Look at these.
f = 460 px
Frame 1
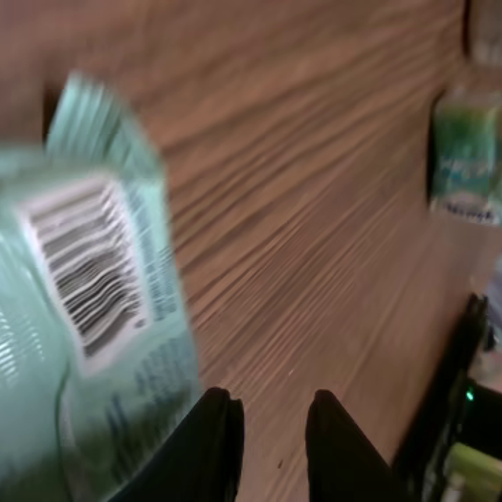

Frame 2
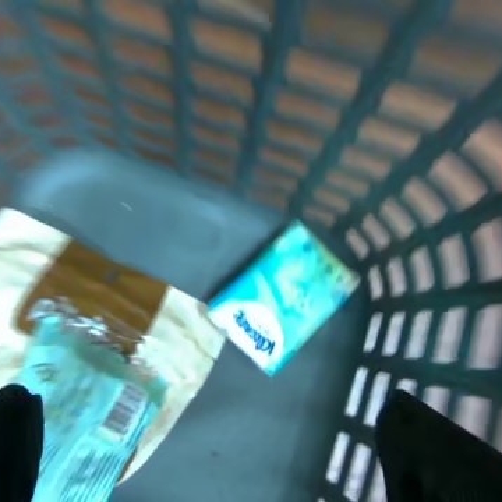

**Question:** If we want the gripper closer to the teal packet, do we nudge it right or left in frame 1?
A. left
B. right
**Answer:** B

